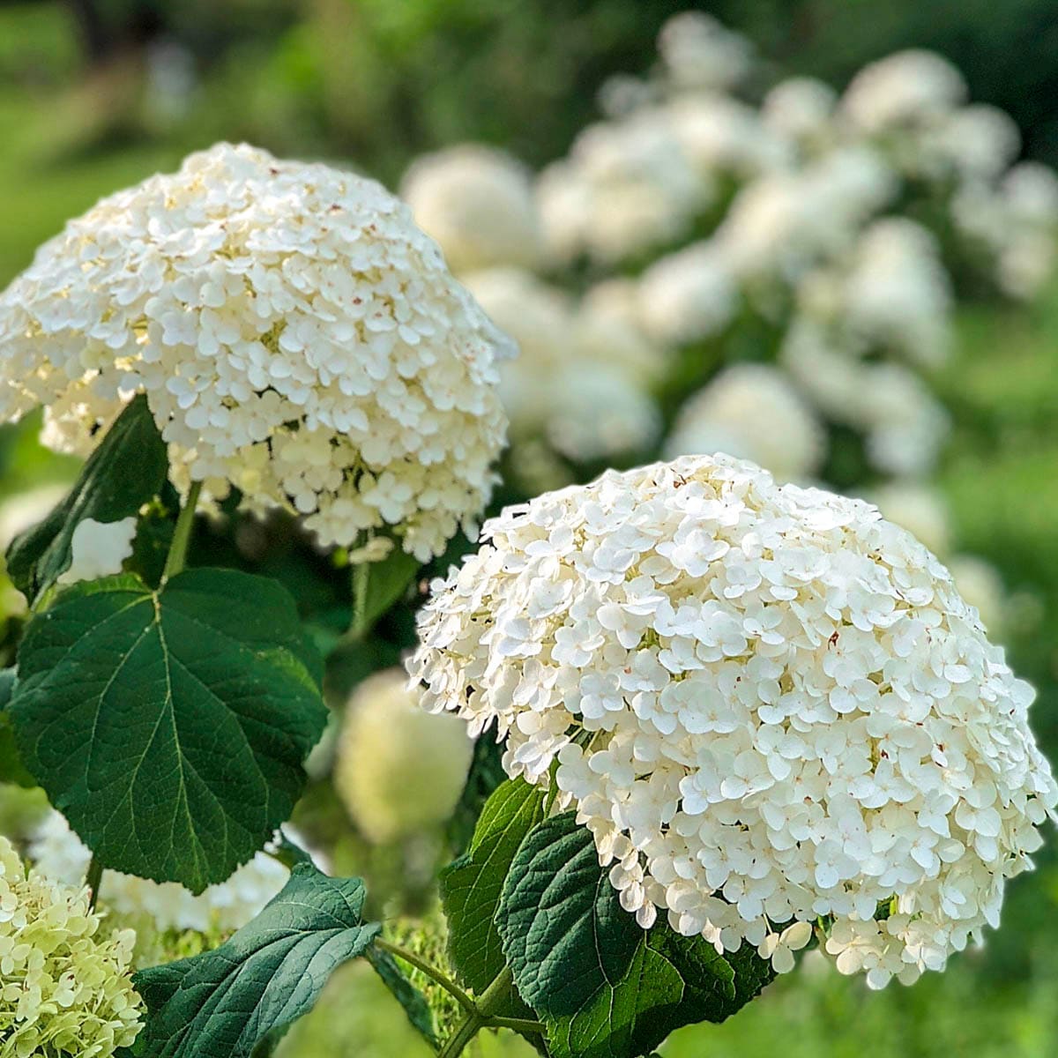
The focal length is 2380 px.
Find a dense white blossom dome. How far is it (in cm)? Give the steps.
Pixel: (154, 894)
Opposite edges: (30, 856), (263, 906)
Apparent size = √((263 − 30)² + (906 − 856)²) = 238 px
Physical size ≈ 9.9 cm
Depth = focal length × physical size / apparent size = 2380 × 9.9 / 238 = 99.0 cm
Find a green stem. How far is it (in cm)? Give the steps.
Pixel: (429, 973)
Opposite edges: (377, 937), (477, 1010)
Apparent size = √((477 − 377)² + (1010 − 937)²) = 124 px
Physical size ≈ 4.2 cm
Depth = focal length × physical size / apparent size = 2380 × 4.2 / 124 = 80.6 cm
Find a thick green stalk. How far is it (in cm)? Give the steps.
Pixel: (182, 533)
Opposite edges: (163, 583), (197, 481)
Apparent size = √((197 − 163)² + (583 − 481)²) = 108 px
Physical size ≈ 4.1 cm
Depth = focal length × physical size / apparent size = 2380 × 4.1 / 108 = 90.4 cm
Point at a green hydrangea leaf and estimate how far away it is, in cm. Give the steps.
Pixel: (168, 718)
Opposite edges: (130, 576), (216, 880)
Apparent size = √((216 − 130)² + (880 − 576)²) = 316 px
Physical size ≈ 11.5 cm
Depth = focal length × physical size / apparent size = 2380 × 11.5 / 316 = 86.6 cm
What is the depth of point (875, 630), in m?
0.766
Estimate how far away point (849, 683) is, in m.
0.746
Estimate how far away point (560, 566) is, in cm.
77.3
